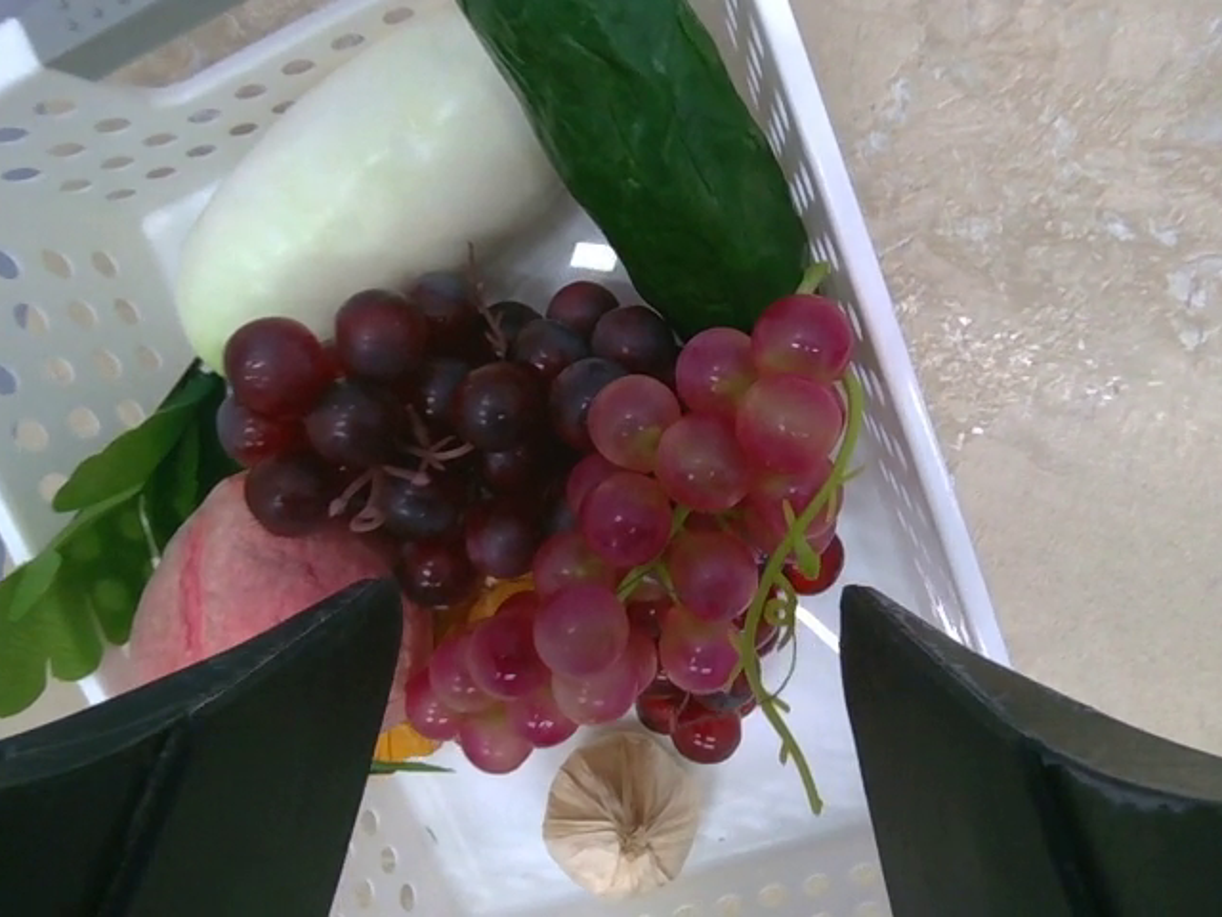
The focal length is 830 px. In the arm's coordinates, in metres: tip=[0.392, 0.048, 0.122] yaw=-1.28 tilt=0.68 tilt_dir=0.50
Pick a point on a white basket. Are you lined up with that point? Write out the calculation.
White basket: at (25, 172)
Spot straight below the gripper: (628, 580)
Offset right in the picture ≈ -0.161 m
Offset up in the picture ≈ 0.084 m
Picture right, in the arm's axes = (cos(yaw), sin(yaw)) = (cos(-1.28), sin(-1.28)) = (0.287, -0.958)
Picture up, in the arm's axes = (-sin(yaw), cos(yaw)) = (0.958, 0.287)
Move = offset right * picture right + offset up * picture up = -0.161 * (0.287, -0.958) + 0.084 * (0.958, 0.287) = (0.034, 0.178) m
New position = tip + move = (0.392, 0.048) + (0.034, 0.178) = (0.426, 0.226) m
Distance to move = sqrt(0.034^2 + 0.178^2) = 0.181 m
Lined up (within 0.02 m)? 0.181 >= 0.02, so no
